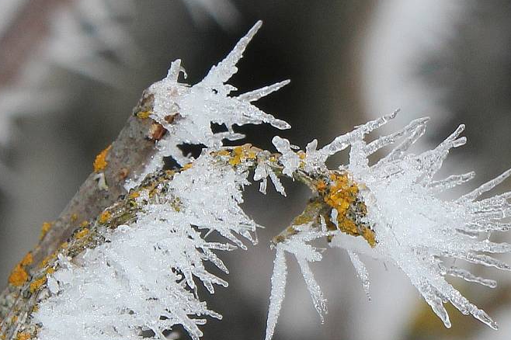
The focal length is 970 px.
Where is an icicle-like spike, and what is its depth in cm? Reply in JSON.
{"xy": [276, 296], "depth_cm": 12.2}
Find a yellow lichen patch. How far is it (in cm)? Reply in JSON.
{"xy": [345, 205], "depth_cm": 11.7}
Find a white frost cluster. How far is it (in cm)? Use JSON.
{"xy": [410, 220], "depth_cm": 11.7}
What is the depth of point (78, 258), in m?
0.12
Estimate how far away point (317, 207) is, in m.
0.12
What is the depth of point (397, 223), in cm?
11.7
